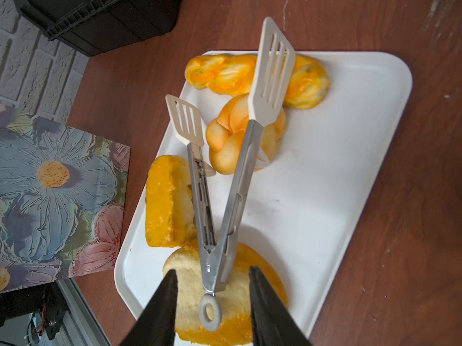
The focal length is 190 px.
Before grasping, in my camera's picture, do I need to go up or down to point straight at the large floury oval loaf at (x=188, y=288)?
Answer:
down
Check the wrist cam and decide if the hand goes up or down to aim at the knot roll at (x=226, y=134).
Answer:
up
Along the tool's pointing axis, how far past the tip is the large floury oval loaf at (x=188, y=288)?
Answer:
~0.055 meters
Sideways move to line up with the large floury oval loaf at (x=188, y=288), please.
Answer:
0.027 meters left
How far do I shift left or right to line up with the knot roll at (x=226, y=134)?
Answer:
0.010 meters right
